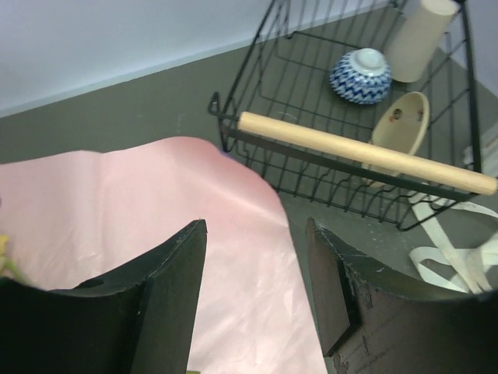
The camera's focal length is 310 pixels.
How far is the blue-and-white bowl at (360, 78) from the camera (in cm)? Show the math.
True span: about 10.9 cm
Edges: (329, 76), (391, 76)
Span in pixels = 391 - 329 = 62 px
Distance = focal length * true span / span in pixels = 310 * 10.9 / 62 = 54.5 cm
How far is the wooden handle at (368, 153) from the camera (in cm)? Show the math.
True span: about 1.8 cm
Edges: (366, 163), (371, 144)
Span in pixels = sqrt((371 - 366)^2 + (163 - 144)^2) = 20 px
Distance = focal length * true span / span in pixels = 310 * 1.8 / 20 = 27.9 cm
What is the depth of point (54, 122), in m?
0.517
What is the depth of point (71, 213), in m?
0.440
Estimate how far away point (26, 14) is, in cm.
44.3
